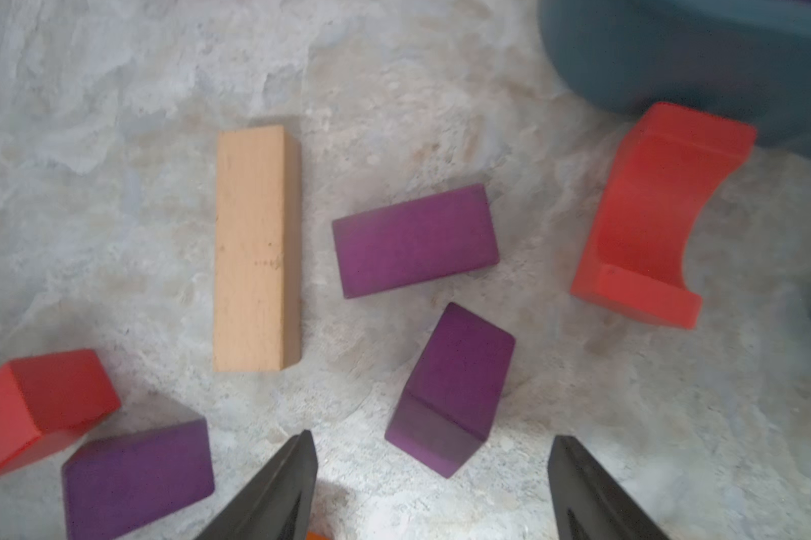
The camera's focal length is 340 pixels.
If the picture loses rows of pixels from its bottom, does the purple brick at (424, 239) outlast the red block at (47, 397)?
Yes
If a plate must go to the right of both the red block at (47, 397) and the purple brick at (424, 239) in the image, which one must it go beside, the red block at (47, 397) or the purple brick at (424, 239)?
The purple brick
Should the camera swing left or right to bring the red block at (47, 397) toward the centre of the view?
Left
